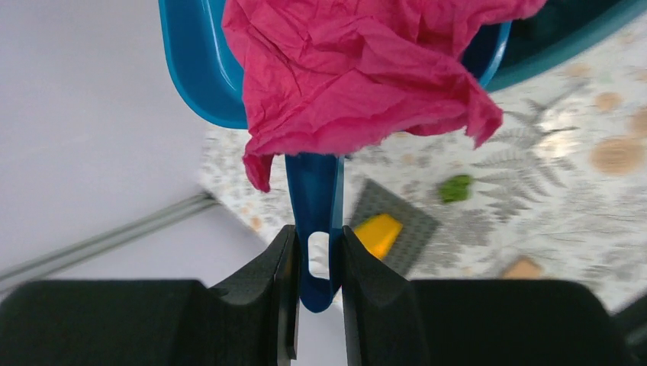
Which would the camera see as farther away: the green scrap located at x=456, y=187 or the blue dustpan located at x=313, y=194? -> The green scrap
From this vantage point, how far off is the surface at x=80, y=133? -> ~49.2 centimetres
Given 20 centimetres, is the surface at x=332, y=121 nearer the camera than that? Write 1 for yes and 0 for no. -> 1
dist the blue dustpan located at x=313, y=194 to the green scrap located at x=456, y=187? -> ~35.3 centimetres
